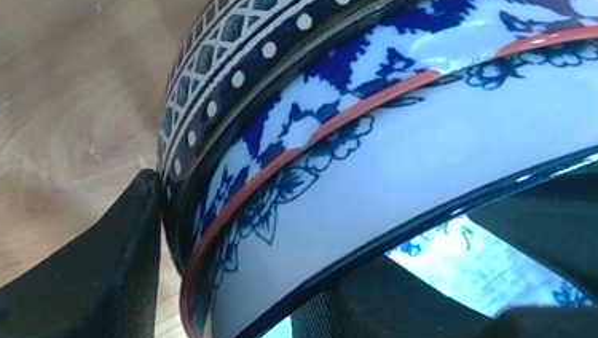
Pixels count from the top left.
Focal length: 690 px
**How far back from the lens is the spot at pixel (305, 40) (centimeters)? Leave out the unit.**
11

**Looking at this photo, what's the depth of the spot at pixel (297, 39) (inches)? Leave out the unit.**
4

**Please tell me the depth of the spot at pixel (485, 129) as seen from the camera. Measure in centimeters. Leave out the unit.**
9

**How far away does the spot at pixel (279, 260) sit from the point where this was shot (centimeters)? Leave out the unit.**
10

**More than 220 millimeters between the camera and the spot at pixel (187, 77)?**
Nope

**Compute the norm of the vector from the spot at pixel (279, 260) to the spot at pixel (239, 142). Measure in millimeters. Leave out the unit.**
23

